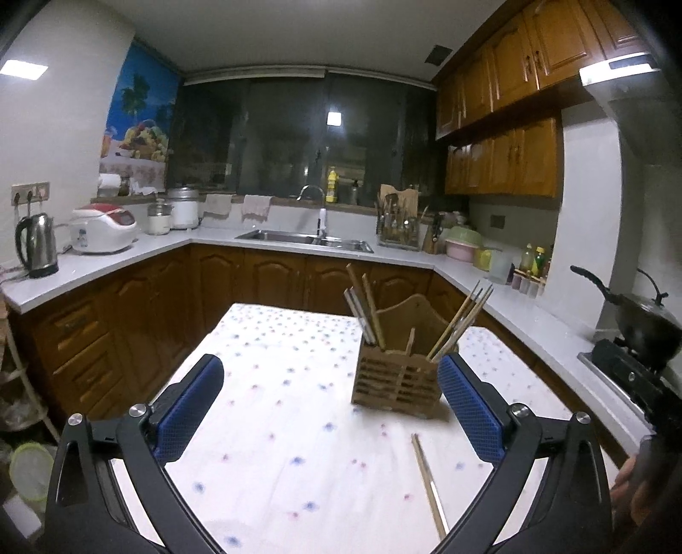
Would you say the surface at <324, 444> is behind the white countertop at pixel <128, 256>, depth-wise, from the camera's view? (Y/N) N
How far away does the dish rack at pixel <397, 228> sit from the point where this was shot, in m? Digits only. 1.691
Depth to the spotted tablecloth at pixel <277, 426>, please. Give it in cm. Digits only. 33.0
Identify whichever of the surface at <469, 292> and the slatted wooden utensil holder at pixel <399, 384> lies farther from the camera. surface at <469, 292>
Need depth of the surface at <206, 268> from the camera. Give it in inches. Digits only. 56.8
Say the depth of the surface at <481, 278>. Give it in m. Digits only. 1.222
